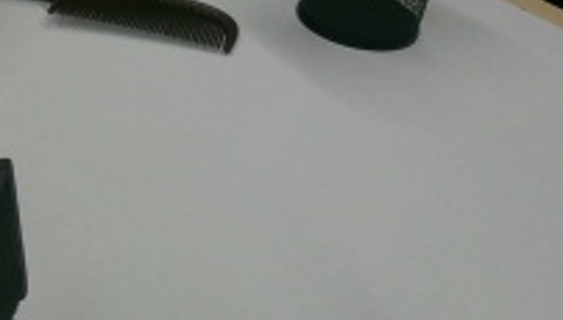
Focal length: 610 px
Query: Give the pixel coordinates of the comb. Answer "missing" if you can't see it.
Result: (140, 15)
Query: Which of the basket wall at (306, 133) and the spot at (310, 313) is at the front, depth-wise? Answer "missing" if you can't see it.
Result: missing
Query: How far does the camera sit from the spot at (517, 179)? Roughly is fine.
Result: 11in.
